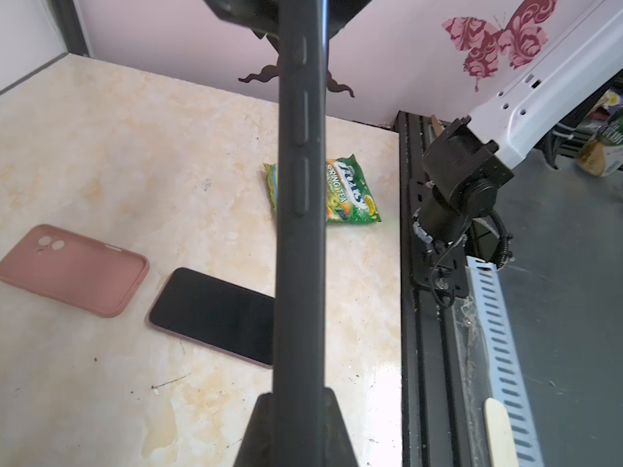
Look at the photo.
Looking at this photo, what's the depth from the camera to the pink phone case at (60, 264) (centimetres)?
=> Looks like 37.6 cm.
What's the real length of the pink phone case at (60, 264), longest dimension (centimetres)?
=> About 15.5 cm, I think.
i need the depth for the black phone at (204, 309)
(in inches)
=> Estimated at 14.0 in.
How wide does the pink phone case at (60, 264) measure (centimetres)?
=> Just about 7.8 cm.
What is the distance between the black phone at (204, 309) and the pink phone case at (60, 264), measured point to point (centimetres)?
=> Around 17.6 cm, point to point.
